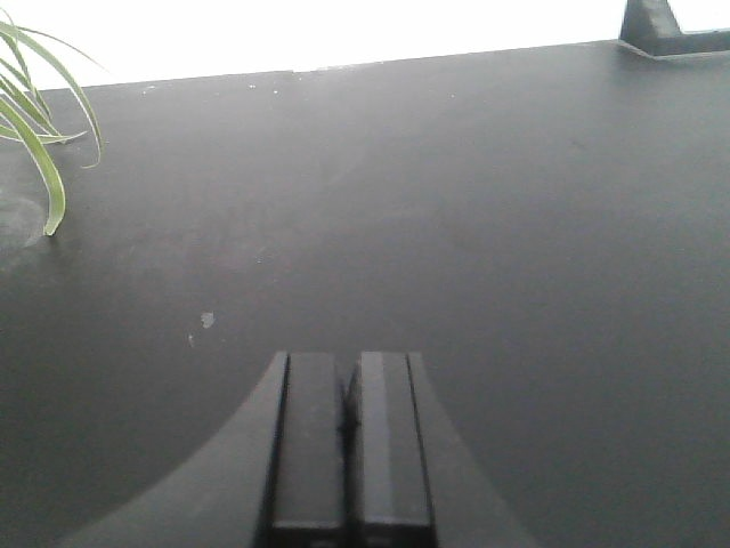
**Taking 38cm as the threshold, is the spot at (449, 162) beyond it from the camera? Reply YES or NO.**
YES

**Distance of the spot at (621, 66) from camera < 50cm? Reply YES or NO.**
NO

**please estimate depth for the spot at (556, 225)**
Around 40.1cm.

**I need to know which is nearer the camera, the spot at (123, 241) or the spot at (186, 33).**
The spot at (123, 241) is closer.

**Please give distance of the spot at (123, 241) from the spot at (449, 162).**
Somewhere around 28.0cm.

